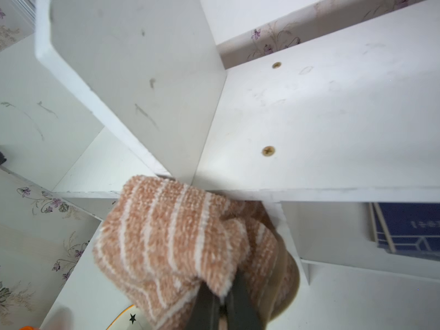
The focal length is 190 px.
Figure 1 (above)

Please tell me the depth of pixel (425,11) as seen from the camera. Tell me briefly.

Somewhere near 13.2 centimeters.

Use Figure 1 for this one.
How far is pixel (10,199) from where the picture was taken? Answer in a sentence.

It's 42.4 centimeters away.

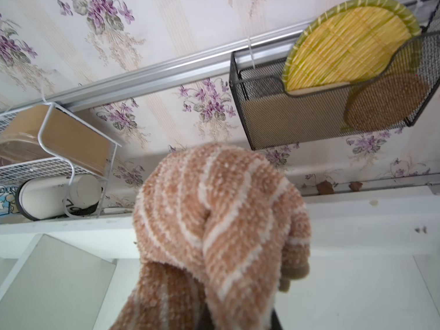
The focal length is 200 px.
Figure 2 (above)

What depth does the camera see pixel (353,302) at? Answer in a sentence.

The camera is 18.7 centimeters from pixel (353,302).

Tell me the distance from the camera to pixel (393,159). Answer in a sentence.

It's roughly 46.4 centimeters from the lens.

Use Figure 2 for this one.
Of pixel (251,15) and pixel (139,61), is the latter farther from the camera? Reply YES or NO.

YES

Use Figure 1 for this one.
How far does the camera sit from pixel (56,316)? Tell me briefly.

Maybe 41.5 centimeters.

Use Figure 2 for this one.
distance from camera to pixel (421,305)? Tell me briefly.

Depth: 17.0 centimeters.

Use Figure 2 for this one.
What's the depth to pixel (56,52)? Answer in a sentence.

It's roughly 37.5 centimeters from the lens.

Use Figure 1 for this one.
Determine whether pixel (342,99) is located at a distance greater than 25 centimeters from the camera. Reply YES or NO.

NO

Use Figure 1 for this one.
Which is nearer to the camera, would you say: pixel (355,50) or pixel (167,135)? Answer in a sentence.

Pixel (167,135) is nearer the lens.

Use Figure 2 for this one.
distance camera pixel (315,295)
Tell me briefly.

About 20.1 centimeters.

